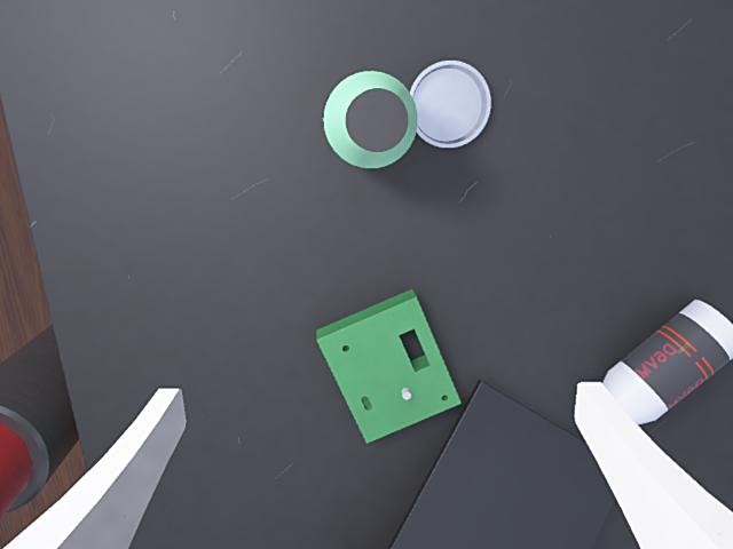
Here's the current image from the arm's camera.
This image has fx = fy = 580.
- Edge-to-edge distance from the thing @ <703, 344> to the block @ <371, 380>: 3.6 in
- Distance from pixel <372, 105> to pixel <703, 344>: 11.6 in
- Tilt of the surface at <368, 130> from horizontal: 0°
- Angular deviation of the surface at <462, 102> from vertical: 90°
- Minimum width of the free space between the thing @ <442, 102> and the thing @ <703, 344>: 7.8 in
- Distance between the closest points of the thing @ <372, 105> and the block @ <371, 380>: 3.9 in
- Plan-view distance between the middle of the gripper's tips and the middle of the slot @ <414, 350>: 4.6 in
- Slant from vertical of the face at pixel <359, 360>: 90°
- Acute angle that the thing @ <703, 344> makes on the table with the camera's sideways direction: 42°
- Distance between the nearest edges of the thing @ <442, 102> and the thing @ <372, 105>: 0.2 in
